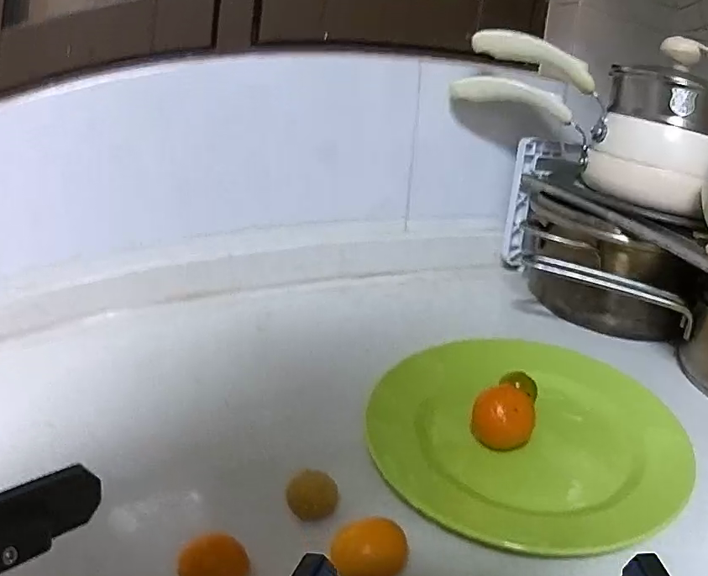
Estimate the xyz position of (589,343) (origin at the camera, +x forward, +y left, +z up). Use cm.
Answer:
(45.8, -22.4, -4.8)

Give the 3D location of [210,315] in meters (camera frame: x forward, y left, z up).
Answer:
(0.511, 0.145, -0.022)

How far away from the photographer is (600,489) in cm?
26.7

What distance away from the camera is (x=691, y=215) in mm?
407

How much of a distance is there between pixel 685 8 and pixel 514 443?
0.532 m

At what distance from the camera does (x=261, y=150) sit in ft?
1.744

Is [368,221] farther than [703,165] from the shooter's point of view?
Yes

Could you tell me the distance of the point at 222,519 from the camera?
0.267 metres

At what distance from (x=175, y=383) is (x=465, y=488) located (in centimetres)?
24.9

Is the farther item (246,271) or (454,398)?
(246,271)

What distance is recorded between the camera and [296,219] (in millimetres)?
571

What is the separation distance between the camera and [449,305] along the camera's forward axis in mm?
526

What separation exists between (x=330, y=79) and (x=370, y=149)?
92 millimetres

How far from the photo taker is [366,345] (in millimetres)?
448

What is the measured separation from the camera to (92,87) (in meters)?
0.455

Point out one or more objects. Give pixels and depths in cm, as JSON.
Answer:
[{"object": "green plate", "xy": [658, 469], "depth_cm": 26.9}]

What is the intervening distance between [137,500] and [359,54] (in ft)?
1.531

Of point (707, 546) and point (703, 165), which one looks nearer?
point (707, 546)
